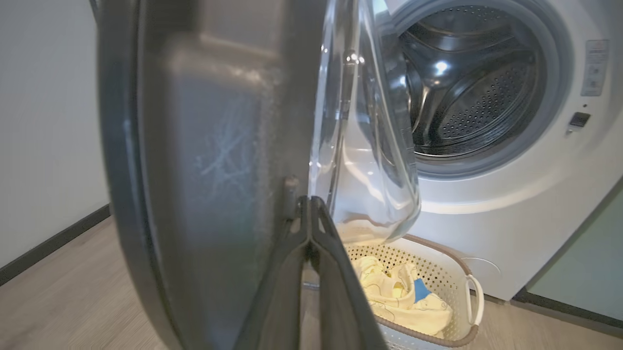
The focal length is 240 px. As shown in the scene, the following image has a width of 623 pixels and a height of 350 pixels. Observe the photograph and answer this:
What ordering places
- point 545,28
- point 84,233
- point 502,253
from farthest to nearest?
1. point 84,233
2. point 502,253
3. point 545,28

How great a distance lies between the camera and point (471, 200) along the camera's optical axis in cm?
48.2

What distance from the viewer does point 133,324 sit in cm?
52.8

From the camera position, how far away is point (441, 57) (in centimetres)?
39.1

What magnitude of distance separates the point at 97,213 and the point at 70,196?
0.104 metres

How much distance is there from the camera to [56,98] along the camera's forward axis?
600mm

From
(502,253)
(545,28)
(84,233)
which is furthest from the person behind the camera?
(84,233)

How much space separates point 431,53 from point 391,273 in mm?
493

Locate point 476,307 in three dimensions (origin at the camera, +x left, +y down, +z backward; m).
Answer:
(-0.301, 0.249, -0.420)

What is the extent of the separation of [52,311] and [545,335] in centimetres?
118.1

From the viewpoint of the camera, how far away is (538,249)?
461 mm

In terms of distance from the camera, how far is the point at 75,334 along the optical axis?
49.9 centimetres

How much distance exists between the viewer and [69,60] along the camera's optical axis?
60.2 centimetres

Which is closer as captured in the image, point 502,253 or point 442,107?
point 442,107

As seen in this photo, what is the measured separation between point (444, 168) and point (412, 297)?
27.0 cm

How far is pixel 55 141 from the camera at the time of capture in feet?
2.054

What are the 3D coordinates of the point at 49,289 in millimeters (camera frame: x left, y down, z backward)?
(688, 314, -583)

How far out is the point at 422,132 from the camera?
473mm

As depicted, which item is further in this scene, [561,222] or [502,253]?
[502,253]

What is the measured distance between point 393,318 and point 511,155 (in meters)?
0.376

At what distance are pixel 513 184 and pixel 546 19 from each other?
274 mm

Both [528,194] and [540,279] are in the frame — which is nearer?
[528,194]

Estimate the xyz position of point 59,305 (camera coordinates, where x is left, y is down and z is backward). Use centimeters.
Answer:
(62.6, 33.6, -55.2)
